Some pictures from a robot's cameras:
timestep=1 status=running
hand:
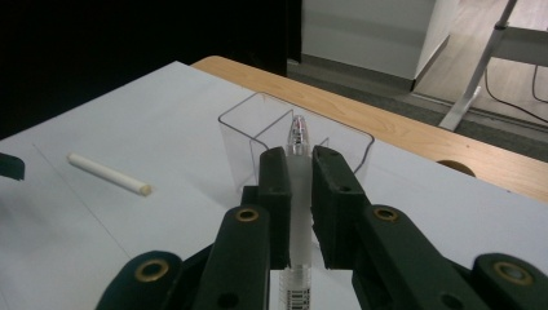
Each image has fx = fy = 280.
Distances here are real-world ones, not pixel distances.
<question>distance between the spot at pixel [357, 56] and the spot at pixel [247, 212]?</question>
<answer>70.3 in</answer>
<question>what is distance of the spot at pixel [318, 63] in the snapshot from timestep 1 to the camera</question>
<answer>73.1 in</answer>
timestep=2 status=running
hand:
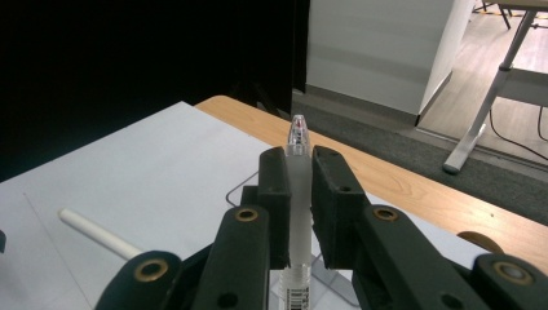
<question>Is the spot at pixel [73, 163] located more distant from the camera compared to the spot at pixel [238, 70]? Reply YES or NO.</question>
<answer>NO</answer>
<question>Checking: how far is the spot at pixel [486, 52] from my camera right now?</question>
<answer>95.3 in</answer>
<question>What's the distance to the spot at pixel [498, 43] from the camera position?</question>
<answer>102.4 in</answer>
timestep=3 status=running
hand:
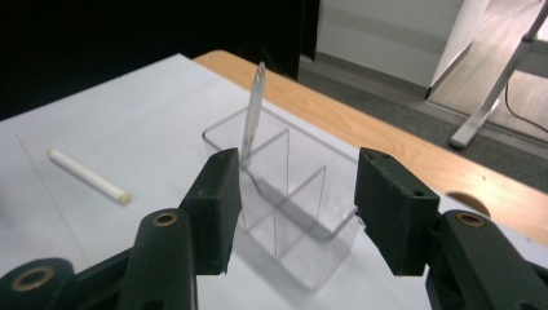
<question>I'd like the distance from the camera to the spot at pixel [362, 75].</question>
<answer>66.8 in</answer>
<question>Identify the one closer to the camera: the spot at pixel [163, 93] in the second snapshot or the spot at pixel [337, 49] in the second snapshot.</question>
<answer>the spot at pixel [163, 93] in the second snapshot</answer>
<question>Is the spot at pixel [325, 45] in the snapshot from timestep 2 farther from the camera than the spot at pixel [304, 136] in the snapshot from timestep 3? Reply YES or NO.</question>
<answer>YES</answer>
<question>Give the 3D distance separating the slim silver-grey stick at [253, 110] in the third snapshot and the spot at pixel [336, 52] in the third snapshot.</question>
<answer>66.2 in</answer>
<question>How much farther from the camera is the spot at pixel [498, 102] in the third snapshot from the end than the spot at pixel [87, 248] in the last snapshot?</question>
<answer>46.5 in</answer>
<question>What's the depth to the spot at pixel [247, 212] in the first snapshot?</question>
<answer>2.8 in</answer>
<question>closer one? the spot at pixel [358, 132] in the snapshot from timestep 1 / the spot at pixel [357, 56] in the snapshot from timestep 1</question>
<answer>the spot at pixel [358, 132] in the snapshot from timestep 1</answer>
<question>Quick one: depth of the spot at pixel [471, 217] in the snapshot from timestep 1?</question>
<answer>10.9 in</answer>
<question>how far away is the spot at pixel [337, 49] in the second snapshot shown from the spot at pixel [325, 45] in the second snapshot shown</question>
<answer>3.5 in</answer>
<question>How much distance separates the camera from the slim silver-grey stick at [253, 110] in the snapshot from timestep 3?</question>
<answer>9.7 in</answer>
